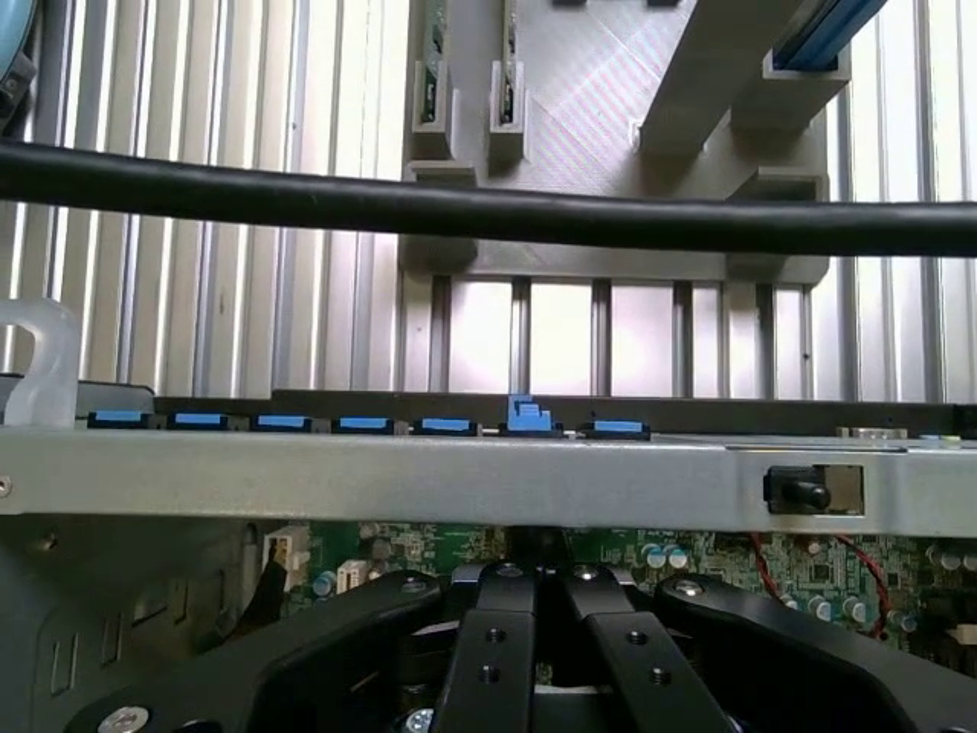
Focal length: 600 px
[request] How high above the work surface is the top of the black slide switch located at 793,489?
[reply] 17.8cm
